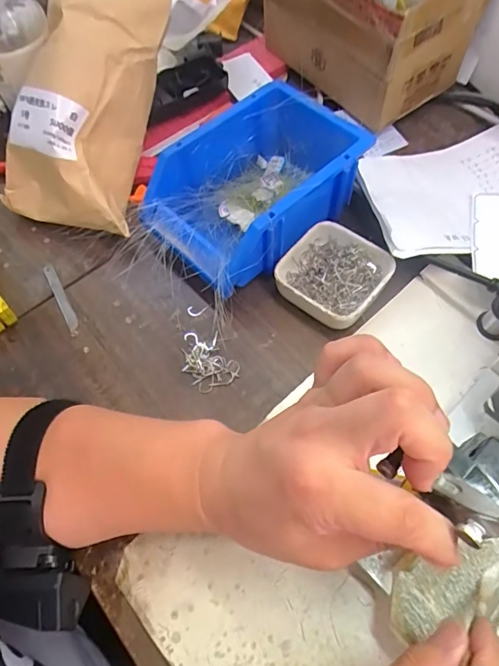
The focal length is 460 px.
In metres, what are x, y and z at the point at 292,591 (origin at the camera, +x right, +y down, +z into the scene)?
(0.028, 0.170, 0.302)

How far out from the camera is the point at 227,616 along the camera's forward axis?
0.979 ft

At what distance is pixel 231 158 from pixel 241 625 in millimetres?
383

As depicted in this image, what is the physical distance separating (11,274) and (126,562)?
283 mm

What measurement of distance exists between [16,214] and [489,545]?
1.616ft

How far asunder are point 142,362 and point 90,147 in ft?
0.687

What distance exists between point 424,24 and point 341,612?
474 mm

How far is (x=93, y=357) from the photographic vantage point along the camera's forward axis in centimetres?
38.9

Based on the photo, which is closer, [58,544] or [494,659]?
[494,659]

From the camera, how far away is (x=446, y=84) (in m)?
0.492

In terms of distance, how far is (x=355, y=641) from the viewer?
0.289 metres

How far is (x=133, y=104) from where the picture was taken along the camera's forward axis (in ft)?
1.389

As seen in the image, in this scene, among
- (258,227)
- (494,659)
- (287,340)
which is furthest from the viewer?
(287,340)

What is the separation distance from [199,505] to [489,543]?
0.617 feet

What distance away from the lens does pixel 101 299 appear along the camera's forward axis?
41.7cm

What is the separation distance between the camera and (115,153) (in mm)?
435

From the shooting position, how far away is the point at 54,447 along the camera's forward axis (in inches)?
10.91

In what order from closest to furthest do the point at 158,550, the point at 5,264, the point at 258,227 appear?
the point at 158,550 → the point at 258,227 → the point at 5,264

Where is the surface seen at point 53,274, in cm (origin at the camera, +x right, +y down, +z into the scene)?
(-18.3, -5.4, 42.9)

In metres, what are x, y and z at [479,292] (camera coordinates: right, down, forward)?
(0.200, -0.035, 0.400)

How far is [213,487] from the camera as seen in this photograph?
246 mm

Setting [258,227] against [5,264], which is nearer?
[258,227]

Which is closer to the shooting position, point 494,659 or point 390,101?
point 494,659
